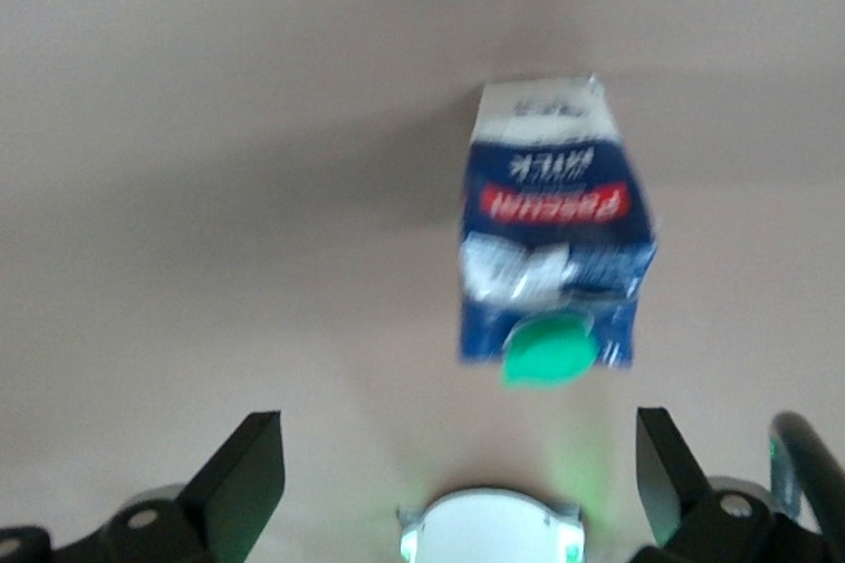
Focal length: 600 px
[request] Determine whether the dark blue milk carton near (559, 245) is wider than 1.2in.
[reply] yes
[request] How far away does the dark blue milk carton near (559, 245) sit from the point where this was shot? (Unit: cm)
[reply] ~20.6cm
